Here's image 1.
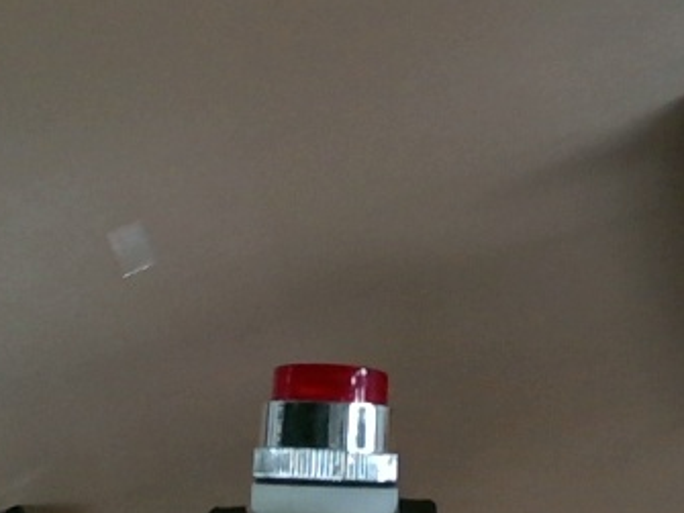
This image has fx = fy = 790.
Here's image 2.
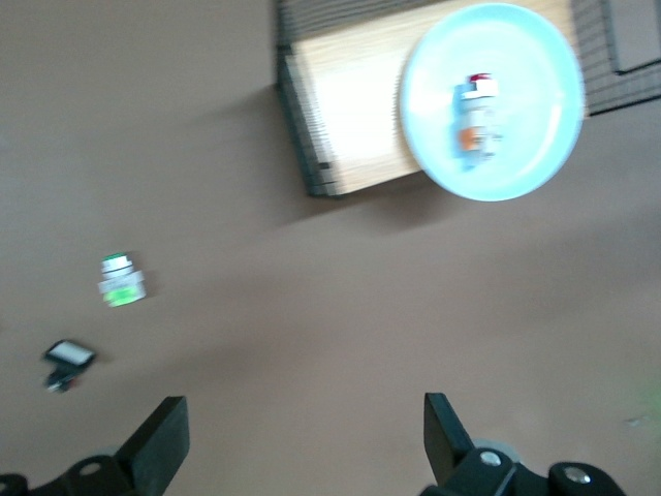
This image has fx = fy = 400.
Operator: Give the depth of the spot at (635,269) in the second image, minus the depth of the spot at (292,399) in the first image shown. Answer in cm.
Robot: 48.5 cm
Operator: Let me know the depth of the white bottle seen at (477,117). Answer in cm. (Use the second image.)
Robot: 38.3 cm
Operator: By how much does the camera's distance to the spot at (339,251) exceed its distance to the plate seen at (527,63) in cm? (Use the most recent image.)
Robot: 16.5 cm
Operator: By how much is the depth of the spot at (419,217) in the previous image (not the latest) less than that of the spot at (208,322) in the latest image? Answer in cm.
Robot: 9.7 cm
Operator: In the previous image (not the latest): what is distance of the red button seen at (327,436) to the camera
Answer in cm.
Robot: 15.2 cm
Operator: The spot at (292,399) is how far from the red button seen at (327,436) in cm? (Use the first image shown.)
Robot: 1.2 cm
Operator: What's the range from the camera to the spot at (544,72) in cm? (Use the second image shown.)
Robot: 40.8 cm
